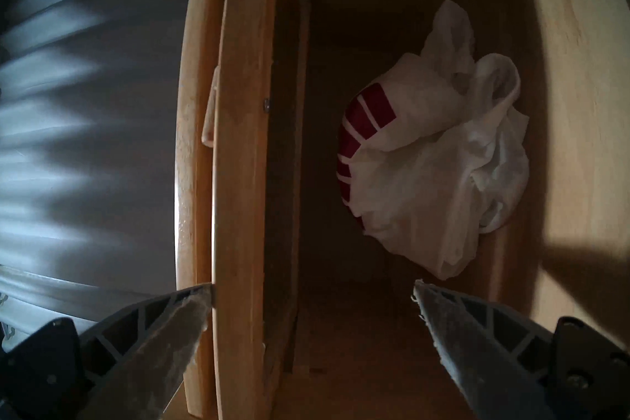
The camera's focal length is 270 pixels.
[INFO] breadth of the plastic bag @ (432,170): 0.16 m
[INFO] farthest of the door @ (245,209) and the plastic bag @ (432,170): the plastic bag
